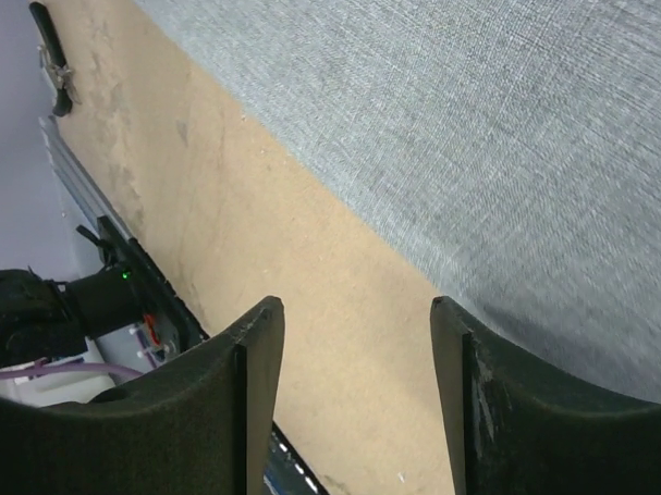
Compared with the surface at (106, 40), is the surface at (509, 435) closer to the camera?
Yes

Which has more distance from the camera: the surface at (295, 302) or the surface at (445, 50)?
The surface at (295, 302)

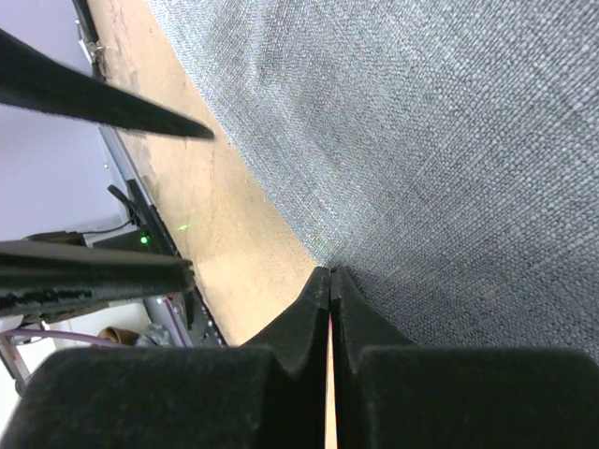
Compared with the surface at (351, 72), is the surface at (126, 392) closer to the camera?
Yes

Which has more distance from the camera: the surface at (16, 61) or the surface at (389, 154)?
The surface at (389, 154)

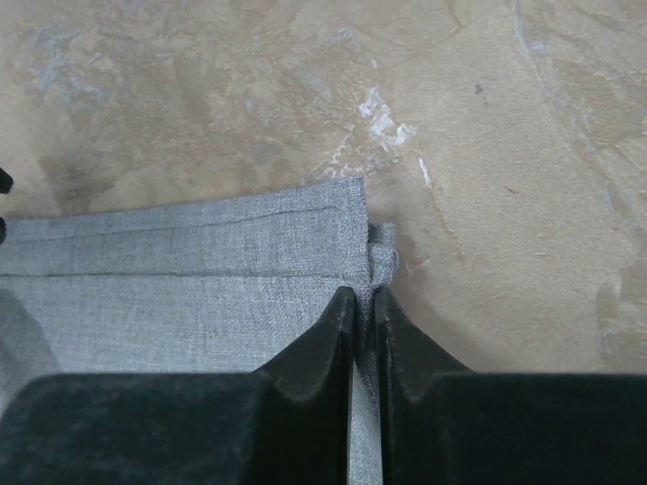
Compared with the surface at (88, 76), is the surface at (441, 188) closer to the camera?
Yes

Which has more distance from the camera: the surface at (253, 222) or the surface at (124, 137)?
The surface at (124, 137)

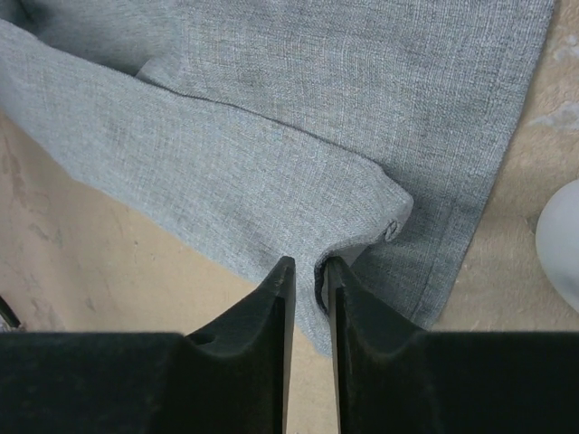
Compared with the surface at (393, 168), is the surface at (21, 325) closer to the camera?
No

Which has more distance from the camera: the surface at (365, 304) or the surface at (394, 252)?
The surface at (394, 252)

